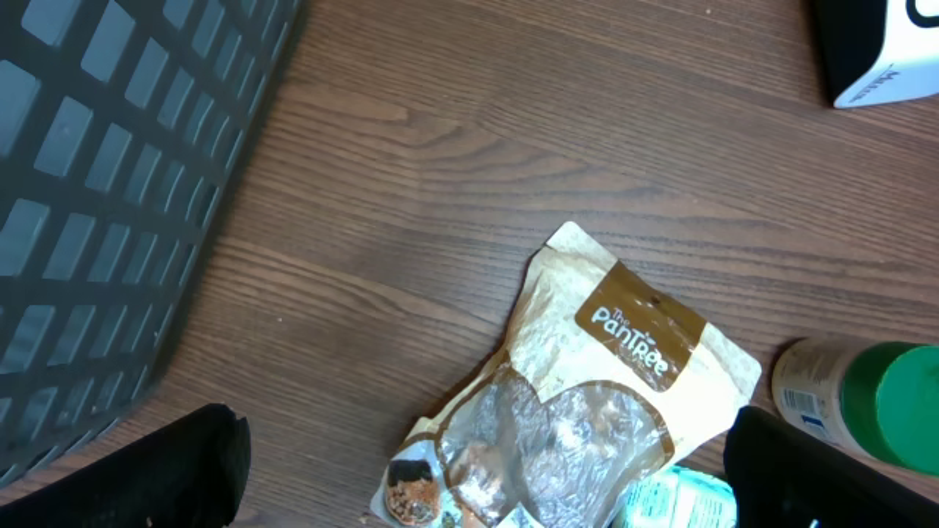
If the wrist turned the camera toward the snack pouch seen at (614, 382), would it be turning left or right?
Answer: right
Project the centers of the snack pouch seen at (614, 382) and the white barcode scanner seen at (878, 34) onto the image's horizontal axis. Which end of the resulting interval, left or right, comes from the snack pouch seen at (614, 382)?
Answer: left
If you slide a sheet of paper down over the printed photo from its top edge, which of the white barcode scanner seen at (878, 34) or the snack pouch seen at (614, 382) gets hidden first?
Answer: the white barcode scanner
